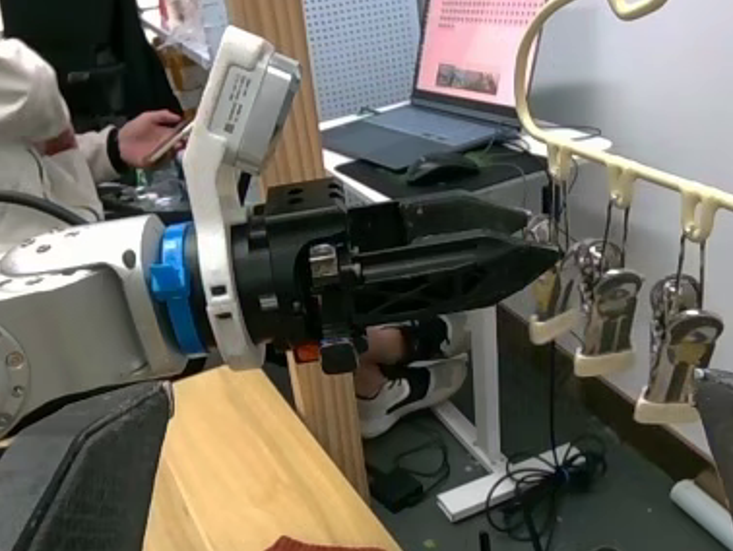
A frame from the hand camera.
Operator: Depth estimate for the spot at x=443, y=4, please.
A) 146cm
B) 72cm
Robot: A
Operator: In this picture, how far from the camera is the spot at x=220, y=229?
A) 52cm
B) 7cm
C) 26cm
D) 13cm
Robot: C
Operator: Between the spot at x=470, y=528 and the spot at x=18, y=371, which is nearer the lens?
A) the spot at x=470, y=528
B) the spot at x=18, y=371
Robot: B
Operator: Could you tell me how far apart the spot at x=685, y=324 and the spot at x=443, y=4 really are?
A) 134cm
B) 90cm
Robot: A
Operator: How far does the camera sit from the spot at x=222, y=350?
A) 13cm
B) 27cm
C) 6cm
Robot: B
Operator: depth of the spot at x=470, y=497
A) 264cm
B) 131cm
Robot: B
